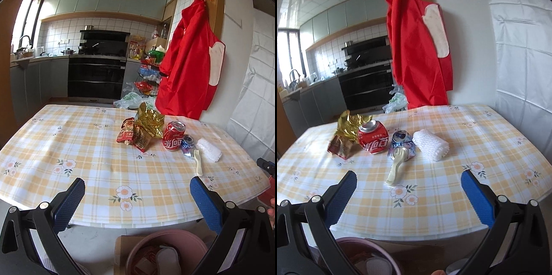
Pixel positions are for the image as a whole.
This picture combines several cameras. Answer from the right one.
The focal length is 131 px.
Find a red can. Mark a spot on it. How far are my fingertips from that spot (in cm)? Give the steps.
Where the fingertips would meet: pixel (410, 171), depth ≈ 12.9 cm
Red can: pixel (373, 138), depth ≈ 38.9 cm
Forward = object depth − fingertip depth = 38.9 − 12.9 = 26.0 cm
Right of the fingertips ≈ -11.1 cm
Down from the fingertips ≈ -2.7 cm
Total distance = √(forward² + right² + down²) = √(26.0² + (-11.1)² + (-2.7)²) = 28.4 cm
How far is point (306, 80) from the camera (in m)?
1.784
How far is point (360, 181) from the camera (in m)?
0.326
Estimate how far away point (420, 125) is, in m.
0.533
